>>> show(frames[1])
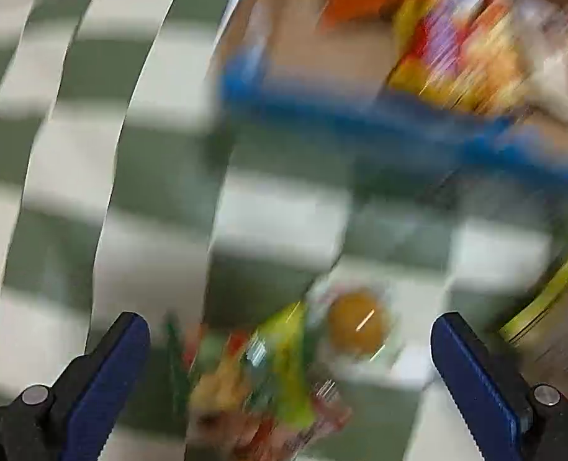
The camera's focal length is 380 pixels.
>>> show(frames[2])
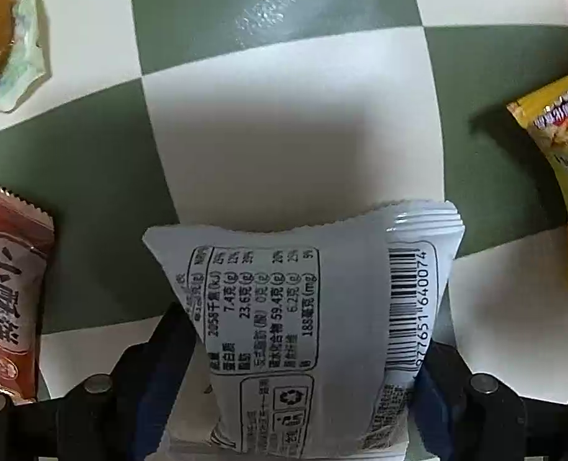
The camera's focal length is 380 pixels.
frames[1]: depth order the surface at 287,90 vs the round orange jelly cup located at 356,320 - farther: the round orange jelly cup located at 356,320
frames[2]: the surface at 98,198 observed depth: 10 centimeters
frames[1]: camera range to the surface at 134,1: 25 centimeters
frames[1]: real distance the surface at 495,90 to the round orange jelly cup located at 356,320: 18 centimeters
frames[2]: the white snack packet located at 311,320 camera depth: 9 centimeters
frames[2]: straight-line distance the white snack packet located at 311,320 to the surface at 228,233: 3 centimeters
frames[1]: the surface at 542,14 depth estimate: 24 centimeters
